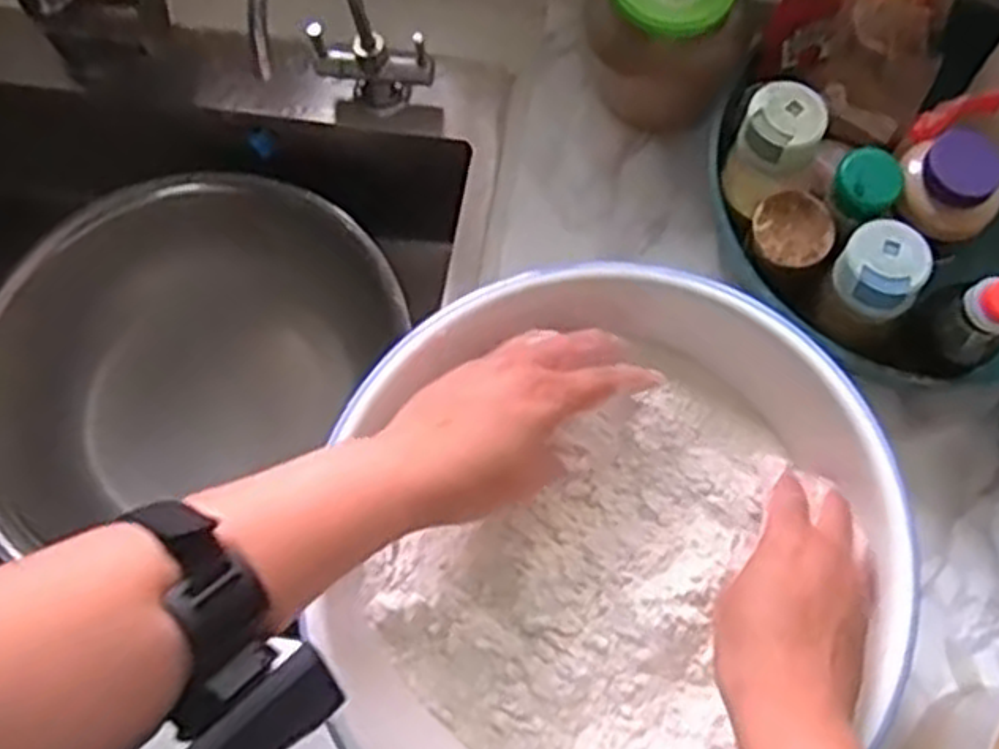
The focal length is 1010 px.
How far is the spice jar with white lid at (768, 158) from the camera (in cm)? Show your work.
Edge pixels: (793, 81), (745, 219)
Real size ~ 9.4 cm
Size in the image = sqrt((793 - 745)**2 + (219 - 81)**2) = 146 px
Distance = focal length * real size / size in the image = 1010 * 9.4 / 146 = 65.0 cm
